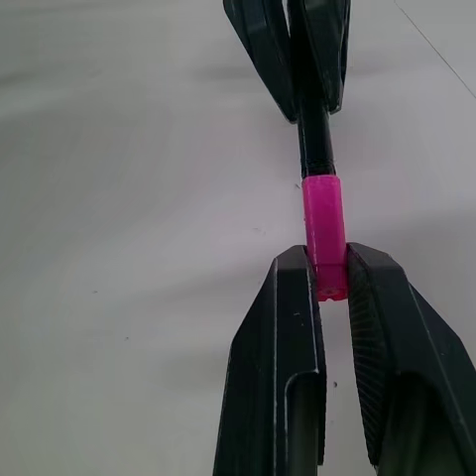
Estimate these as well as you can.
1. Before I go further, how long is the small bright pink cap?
3.2 centimeters
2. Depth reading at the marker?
10.6 centimeters
